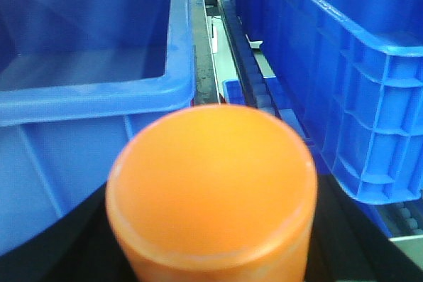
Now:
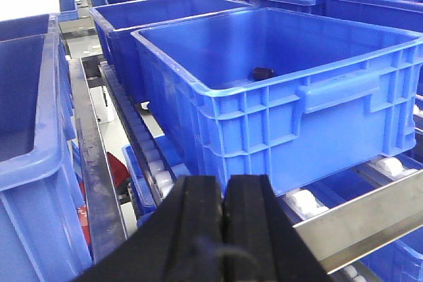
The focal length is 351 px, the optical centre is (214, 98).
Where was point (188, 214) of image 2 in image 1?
on the gripper
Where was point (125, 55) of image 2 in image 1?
out of view
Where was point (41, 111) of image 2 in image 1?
[173, 34]
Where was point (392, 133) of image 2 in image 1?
out of view
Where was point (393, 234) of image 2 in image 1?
out of view
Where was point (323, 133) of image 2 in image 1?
out of view
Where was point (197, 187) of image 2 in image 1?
on the gripper
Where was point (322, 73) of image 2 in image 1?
out of view
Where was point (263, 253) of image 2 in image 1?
on the gripper
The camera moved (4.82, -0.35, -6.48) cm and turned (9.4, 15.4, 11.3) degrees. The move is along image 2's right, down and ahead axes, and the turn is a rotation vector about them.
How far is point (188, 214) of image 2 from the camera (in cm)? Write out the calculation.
In image 1: it moves with the camera, so can't triangulate
Depth by eye ≈ 9.5 cm
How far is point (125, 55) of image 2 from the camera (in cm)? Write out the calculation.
In image 1: out of view, so can't triangulate
Depth by eye ≈ 68.7 cm
